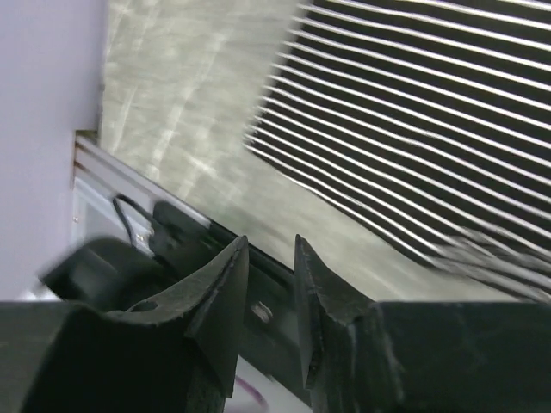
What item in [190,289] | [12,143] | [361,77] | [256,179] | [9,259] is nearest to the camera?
[190,289]

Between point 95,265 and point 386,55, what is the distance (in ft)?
0.877

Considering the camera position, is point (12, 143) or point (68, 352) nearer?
point (68, 352)

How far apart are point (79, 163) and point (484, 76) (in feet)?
1.701

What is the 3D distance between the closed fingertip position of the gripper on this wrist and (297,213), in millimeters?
158

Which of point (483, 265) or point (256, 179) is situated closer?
point (483, 265)

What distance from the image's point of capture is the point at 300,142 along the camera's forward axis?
0.290 metres

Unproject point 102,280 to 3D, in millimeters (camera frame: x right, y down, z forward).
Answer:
(-133, 55, 248)

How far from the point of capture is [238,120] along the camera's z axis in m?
0.324

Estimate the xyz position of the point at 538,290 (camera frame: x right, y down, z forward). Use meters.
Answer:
(0.164, 0.055, 0.214)

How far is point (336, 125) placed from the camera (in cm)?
27.0

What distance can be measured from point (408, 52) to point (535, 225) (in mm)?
139

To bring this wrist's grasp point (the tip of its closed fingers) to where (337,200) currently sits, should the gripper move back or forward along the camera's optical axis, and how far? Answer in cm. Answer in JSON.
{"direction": "forward", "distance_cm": 13.2}

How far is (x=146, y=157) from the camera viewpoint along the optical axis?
413 millimetres

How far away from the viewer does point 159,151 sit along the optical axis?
39.7 cm

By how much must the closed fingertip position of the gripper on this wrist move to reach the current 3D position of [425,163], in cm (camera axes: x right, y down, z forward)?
(10.6, -4.8, 8.9)

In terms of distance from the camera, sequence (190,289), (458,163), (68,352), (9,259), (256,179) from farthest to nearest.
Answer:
1. (9,259)
2. (256,179)
3. (458,163)
4. (190,289)
5. (68,352)

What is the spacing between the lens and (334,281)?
0.311 ft

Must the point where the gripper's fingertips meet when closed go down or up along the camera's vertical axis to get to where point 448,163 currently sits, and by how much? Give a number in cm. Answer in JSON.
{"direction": "up", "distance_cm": 4.7}

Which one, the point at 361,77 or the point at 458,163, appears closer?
the point at 458,163

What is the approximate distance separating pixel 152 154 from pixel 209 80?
126mm

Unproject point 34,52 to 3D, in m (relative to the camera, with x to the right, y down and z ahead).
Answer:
(-0.301, -0.184, 0.406)

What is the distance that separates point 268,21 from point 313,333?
29.0cm

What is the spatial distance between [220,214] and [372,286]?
171 mm

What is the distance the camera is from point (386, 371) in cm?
3.1

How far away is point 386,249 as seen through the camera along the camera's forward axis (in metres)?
0.266

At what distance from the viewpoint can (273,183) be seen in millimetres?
315
